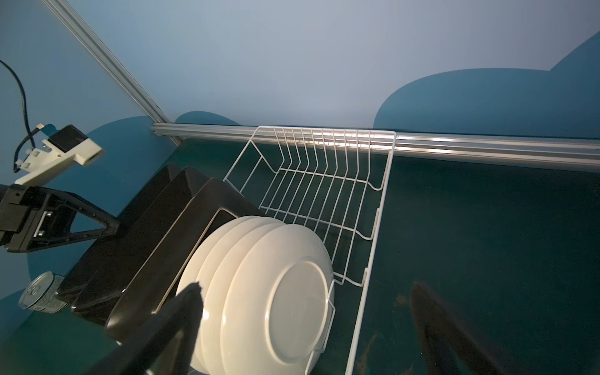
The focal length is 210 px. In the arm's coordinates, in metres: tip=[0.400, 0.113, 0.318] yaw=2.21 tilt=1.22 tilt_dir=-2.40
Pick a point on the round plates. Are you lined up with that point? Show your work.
Round plates: pixel (279, 292)
Spot straight below the gripper: (355, 349)
Error right in the image: about -0.072 m
Error up in the image: about 0.044 m
Image right, in the arm's axes = (cos(yaw), sin(yaw)) = (cos(2.21), sin(2.21)) = (-0.597, 0.803)
Image up, in the arm's axes = (-sin(yaw), cos(yaw)) = (-0.803, -0.597)
Move = error right * image right + error up * image up = -0.072 * (-0.597, 0.803) + 0.044 * (-0.803, -0.597) = (0.008, -0.084) m
Goal = tip + move = (0.400, 0.113) + (0.008, -0.084) = (0.408, 0.029) m
Distance to move = sqrt(0.008^2 + (-0.084)^2) = 0.084 m
Lined up (within 0.02 m)? 0.084 >= 0.02, so no
